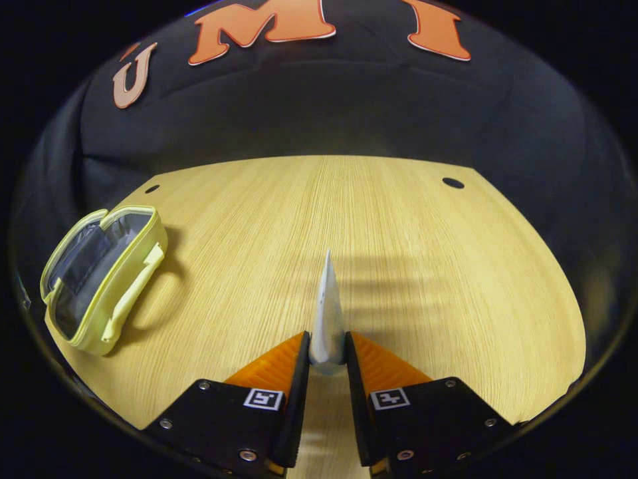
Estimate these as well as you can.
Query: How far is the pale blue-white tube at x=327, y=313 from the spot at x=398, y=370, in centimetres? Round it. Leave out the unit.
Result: 6
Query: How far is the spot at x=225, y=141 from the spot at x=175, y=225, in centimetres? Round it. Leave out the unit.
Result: 32
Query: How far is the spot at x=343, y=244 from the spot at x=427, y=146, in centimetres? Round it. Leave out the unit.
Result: 42
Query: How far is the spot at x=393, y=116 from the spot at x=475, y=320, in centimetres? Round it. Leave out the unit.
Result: 50
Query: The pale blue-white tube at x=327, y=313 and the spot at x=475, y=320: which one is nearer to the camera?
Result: pale blue-white tube at x=327, y=313
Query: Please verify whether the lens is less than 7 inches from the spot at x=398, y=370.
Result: Yep.
